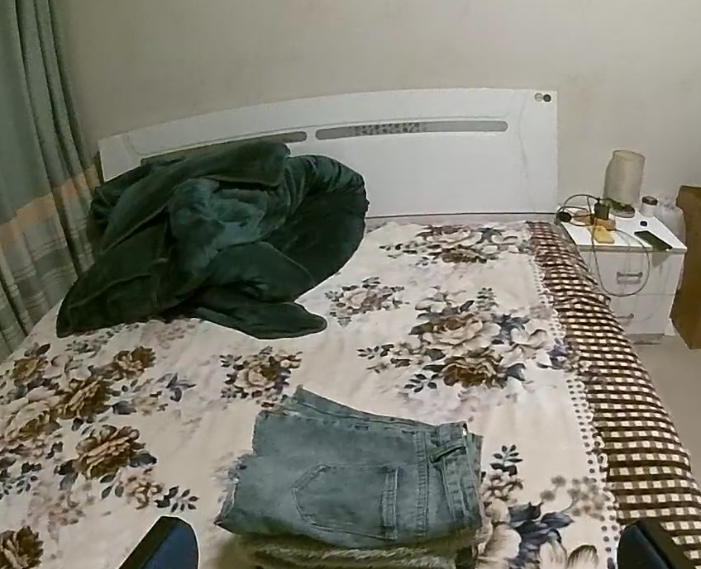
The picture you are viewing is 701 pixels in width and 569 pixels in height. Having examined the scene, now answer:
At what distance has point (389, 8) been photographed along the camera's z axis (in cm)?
161.8

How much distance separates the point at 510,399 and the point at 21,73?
1.925m

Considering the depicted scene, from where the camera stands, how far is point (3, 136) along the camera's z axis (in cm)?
145.3

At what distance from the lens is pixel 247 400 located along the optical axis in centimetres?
103.0

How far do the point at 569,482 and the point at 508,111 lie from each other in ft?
4.545

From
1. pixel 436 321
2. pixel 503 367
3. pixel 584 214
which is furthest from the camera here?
pixel 584 214

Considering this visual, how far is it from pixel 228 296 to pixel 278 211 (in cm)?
35.5

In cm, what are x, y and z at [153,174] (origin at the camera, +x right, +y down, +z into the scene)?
(-71.0, -41.4, 172.1)

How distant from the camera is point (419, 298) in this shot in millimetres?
1327

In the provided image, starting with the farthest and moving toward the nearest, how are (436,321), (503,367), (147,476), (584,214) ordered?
1. (584,214)
2. (436,321)
3. (503,367)
4. (147,476)

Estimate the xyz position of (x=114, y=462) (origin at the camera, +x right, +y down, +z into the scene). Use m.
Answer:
(-0.483, 0.335, 0.900)

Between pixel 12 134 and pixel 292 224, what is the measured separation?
112.4 centimetres

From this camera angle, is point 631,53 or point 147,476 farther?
point 631,53

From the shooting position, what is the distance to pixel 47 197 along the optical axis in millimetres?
1720

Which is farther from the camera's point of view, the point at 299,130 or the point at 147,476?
the point at 299,130

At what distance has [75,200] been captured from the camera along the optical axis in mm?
1880

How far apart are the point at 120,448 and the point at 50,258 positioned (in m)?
1.171

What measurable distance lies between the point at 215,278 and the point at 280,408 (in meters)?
0.668

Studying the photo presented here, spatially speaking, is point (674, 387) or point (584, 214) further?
point (584, 214)

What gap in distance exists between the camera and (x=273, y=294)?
51.62 inches

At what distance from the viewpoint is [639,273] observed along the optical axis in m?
1.605

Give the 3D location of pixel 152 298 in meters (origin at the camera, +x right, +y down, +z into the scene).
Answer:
(-0.547, 0.023, 1.337)

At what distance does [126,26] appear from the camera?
1.709 meters
